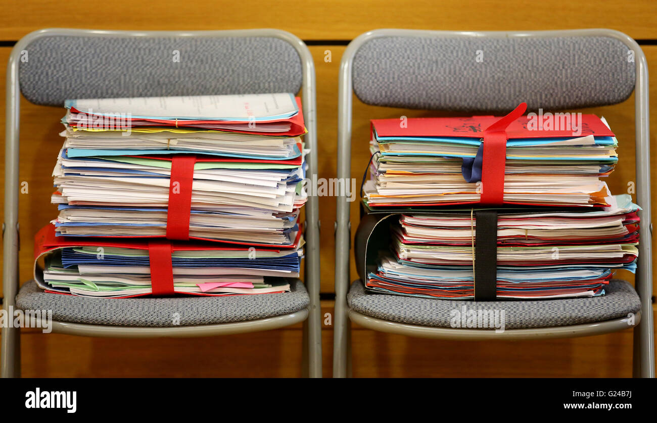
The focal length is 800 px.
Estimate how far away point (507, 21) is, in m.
1.244
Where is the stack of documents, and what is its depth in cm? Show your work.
Location: (177, 197)
Edge pixels: (37, 235), (304, 170)
Size in the image = √((304 - 37)² + (235 - 170)²) = 275 px
True size ≈ 35.8 cm
Depth = focal length × true size / size in the image = 800 × 35.8 / 275 = 104.1 cm
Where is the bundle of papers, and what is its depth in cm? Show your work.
Location: (519, 253)
Edge pixels: (368, 275), (638, 240)
Size in the image = √((638 - 368)² + (275 - 240)²) = 272 px
True size ≈ 35.4 cm
Depth = focal length × true size / size in the image = 800 × 35.4 / 272 = 104.1 cm
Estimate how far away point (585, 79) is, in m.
1.136
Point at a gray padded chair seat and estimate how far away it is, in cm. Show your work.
Location: (163, 307)
Edge pixels: (19, 307), (308, 304)
Size in the image = √((308 - 19)² + (307 - 304)²) = 289 px
True size ≈ 35.4 cm
Depth = focal length × true size / size in the image = 800 × 35.4 / 289 = 98.0 cm
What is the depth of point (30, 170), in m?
1.274
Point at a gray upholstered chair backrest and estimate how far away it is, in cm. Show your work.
Location: (157, 66)
Edge pixels: (21, 70), (299, 64)
Size in the image = √((299 - 21)² + (70 - 64)²) = 278 px
True size ≈ 40.3 cm
Depth = focal length × true size / size in the image = 800 × 40.3 / 278 = 116.0 cm
